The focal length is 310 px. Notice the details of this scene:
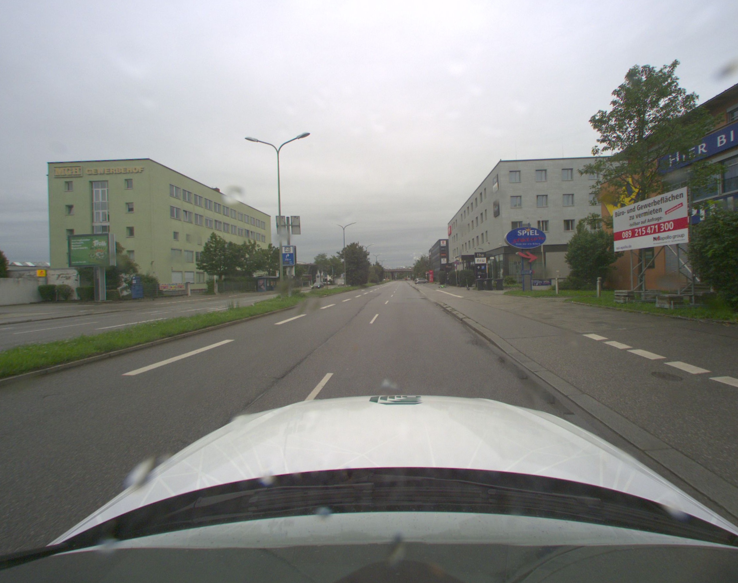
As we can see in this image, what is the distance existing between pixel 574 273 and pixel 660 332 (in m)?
18.1

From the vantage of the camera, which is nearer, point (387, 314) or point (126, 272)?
point (387, 314)

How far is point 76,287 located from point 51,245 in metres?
22.9

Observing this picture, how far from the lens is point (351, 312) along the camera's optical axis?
15.3 meters

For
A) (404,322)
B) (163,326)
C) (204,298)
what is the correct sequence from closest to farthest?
(163,326)
(404,322)
(204,298)

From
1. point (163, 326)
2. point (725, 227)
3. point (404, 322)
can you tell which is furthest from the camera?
point (404, 322)

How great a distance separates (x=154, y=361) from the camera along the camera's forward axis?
6.48 meters

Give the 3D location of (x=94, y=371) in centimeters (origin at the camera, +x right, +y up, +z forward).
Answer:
(-466, -134, 581)

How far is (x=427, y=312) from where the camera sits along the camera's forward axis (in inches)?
563

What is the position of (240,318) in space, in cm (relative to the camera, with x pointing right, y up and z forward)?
(-477, -98, 1224)

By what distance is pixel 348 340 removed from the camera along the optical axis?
8.12m

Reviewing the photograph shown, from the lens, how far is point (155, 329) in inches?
344

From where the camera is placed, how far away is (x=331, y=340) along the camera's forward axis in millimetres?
8137

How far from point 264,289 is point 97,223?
23674 mm

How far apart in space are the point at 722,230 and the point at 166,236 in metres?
57.0

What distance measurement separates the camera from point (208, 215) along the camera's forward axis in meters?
58.8

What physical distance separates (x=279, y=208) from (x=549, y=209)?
32.6m

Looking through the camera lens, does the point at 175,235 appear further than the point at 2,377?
Yes

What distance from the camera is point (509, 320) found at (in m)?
9.63

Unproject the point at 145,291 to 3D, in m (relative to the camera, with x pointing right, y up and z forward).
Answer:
(-21.61, 0.04, 32.38)

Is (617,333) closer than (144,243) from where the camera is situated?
Yes

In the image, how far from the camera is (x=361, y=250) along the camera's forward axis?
57275 millimetres

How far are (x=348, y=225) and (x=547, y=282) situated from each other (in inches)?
1225
